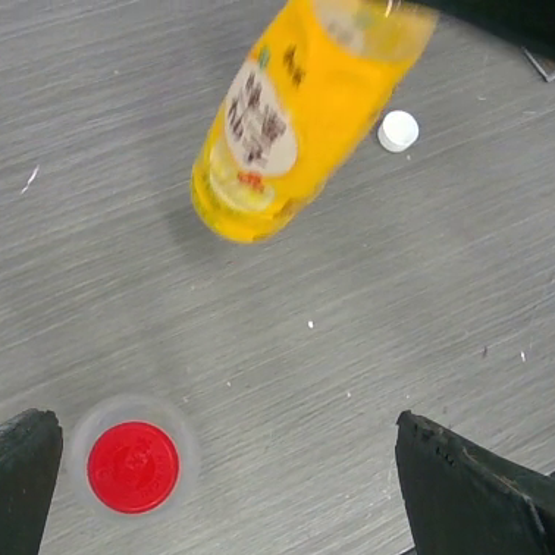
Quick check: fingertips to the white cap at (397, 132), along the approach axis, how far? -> In the pointing direction, the distance still to close between the jaws and the white cap at (397, 132) is 36.6 cm.
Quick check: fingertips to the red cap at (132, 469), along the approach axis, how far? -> In the pointing direction, the distance still to close between the jaws and the red cap at (132, 469) is 1.4 cm.
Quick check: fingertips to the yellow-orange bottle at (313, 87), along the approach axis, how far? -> In the pointing direction, the distance still to close between the jaws and the yellow-orange bottle at (313, 87) is 12.7 cm.
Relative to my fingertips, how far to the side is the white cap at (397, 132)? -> Seen from the wrist camera, the white cap at (397, 132) is offset from the fingertips by 13.7 cm right.
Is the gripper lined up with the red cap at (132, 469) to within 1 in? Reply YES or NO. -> NO
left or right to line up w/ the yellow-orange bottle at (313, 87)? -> With the gripper as reference, the yellow-orange bottle at (313, 87) sits to the right.
